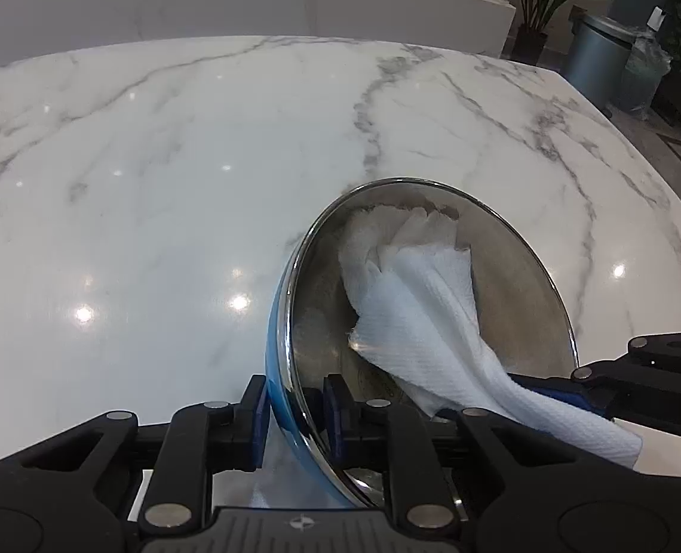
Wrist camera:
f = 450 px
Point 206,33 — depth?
1.22 metres

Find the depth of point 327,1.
1.24 metres

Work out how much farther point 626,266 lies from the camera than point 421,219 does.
0.15 metres

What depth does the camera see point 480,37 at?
1.44 metres

